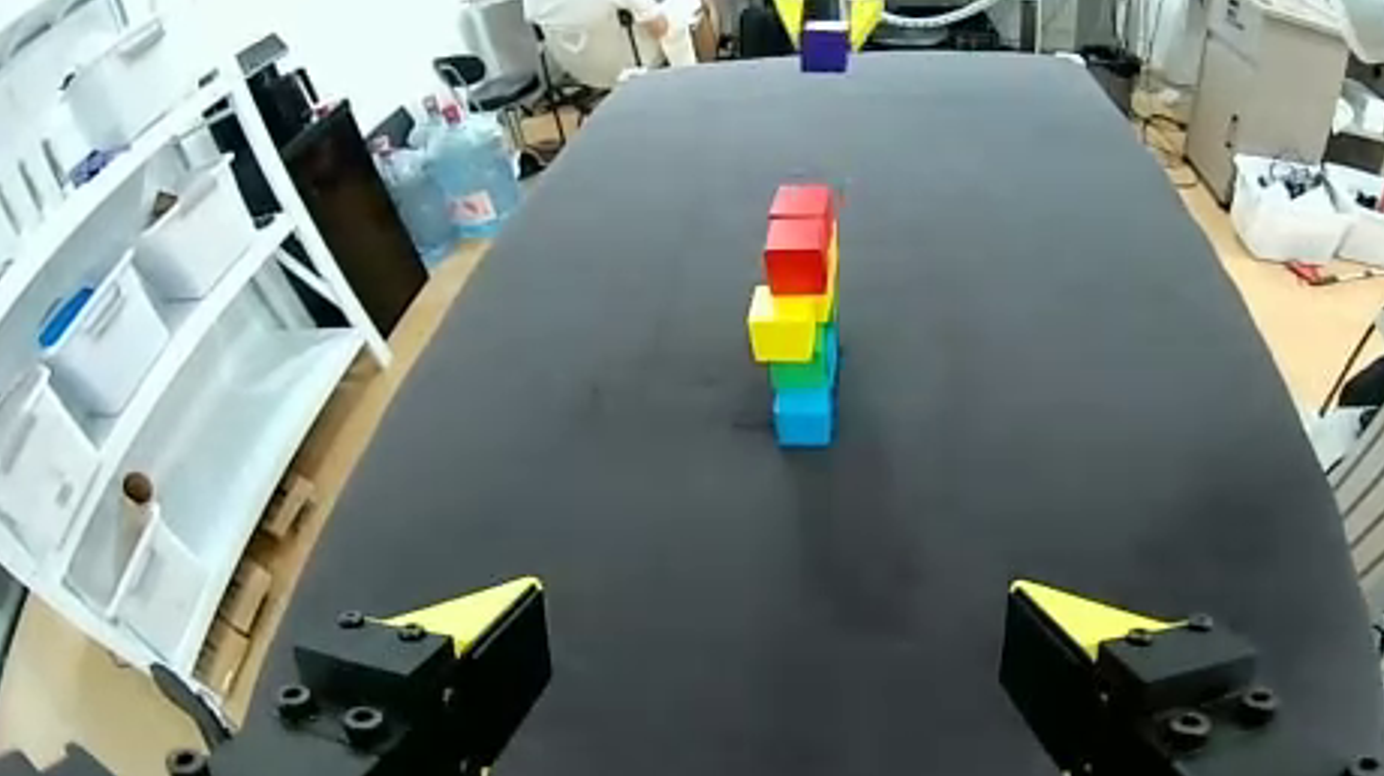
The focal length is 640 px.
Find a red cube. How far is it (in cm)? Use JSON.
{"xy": [798, 239], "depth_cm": 32.6}
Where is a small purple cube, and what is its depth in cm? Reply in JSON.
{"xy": [825, 37], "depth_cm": 37.1}
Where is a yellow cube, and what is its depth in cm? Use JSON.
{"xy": [780, 329], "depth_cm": 32.8}
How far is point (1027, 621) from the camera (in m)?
0.10
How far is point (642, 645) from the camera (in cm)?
29.7
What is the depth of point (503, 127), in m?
2.30
